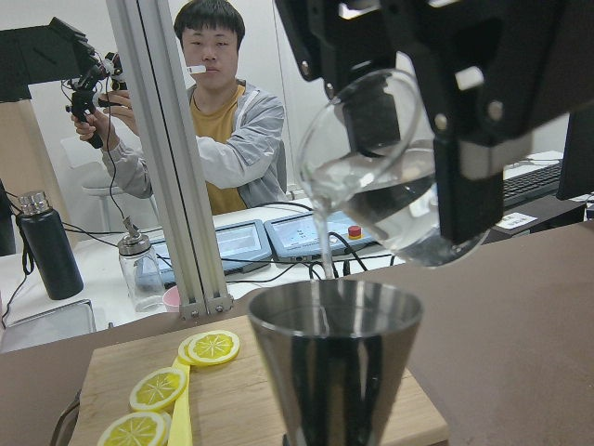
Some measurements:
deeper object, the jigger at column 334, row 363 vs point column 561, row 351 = point column 561, row 351
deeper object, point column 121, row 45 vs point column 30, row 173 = point column 30, row 173
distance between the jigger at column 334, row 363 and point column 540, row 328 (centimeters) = 46.1
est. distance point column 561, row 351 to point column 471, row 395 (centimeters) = 11.9
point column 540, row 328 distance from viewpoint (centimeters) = 48.4
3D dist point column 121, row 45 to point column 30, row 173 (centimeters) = 75.2
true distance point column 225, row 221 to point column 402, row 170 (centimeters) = 107.0
